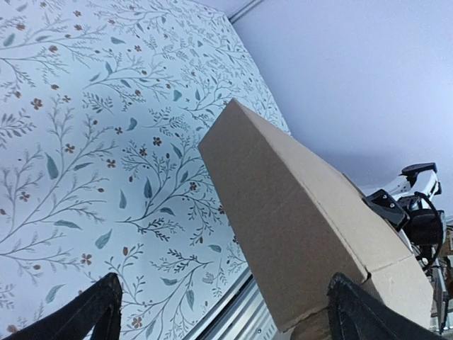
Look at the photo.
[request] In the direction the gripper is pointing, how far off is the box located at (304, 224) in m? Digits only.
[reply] 0.04
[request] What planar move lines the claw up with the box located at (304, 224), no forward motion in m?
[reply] right: 0.04 and up: 0.00
